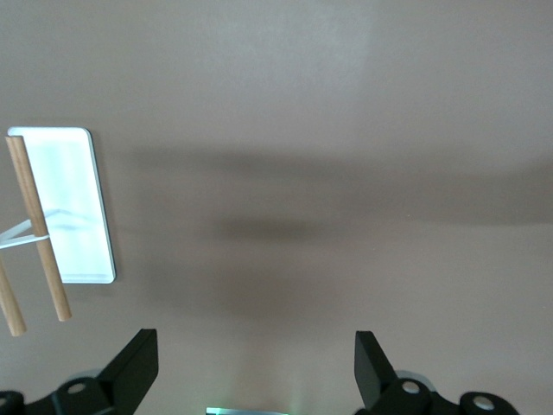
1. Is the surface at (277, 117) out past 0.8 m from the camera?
No
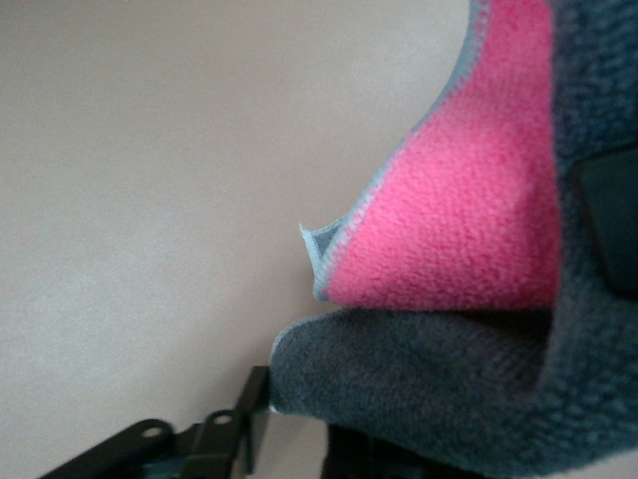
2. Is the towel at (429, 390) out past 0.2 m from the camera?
No
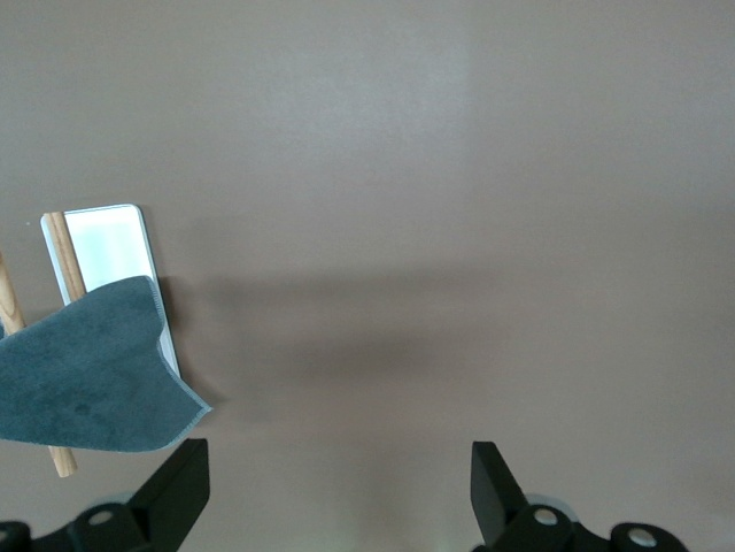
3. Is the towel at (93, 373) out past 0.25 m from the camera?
Yes
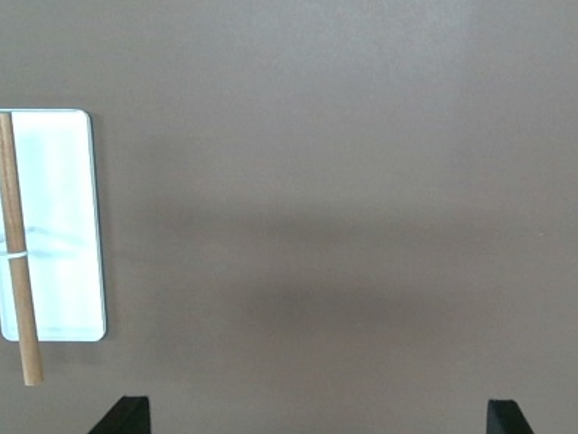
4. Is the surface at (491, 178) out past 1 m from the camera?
No
